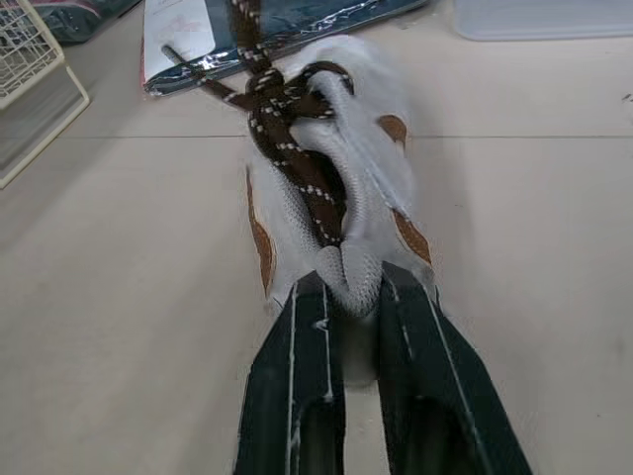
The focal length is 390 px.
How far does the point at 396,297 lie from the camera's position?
0.073 metres

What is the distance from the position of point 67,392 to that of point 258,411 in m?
0.125

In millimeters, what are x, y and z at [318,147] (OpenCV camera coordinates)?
(1, -25, 105)

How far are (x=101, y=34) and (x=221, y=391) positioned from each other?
433 mm

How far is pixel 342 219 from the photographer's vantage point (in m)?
0.098

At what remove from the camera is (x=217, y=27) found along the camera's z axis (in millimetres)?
300

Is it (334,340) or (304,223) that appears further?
(304,223)

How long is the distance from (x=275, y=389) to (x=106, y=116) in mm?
296

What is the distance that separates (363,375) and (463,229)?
0.285ft

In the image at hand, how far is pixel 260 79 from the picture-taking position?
0.356 ft

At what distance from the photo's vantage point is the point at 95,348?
0.157m

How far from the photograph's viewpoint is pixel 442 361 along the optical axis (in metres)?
0.063

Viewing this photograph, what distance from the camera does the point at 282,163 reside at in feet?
0.336

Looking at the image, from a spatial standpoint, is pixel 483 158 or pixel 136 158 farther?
pixel 136 158

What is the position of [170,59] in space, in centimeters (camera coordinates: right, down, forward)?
(-10.6, -13.5, 28.5)

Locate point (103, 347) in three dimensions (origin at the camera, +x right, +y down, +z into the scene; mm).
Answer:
(-85, 43, 156)

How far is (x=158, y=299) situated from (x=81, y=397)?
4.5 centimetres

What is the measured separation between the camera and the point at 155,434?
128 millimetres

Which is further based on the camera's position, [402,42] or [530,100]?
[402,42]

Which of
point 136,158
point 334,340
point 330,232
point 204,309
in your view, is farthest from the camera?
point 136,158

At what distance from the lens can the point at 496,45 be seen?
223mm

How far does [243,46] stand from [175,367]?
111mm

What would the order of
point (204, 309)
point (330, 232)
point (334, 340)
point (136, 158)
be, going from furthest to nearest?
point (136, 158), point (204, 309), point (330, 232), point (334, 340)
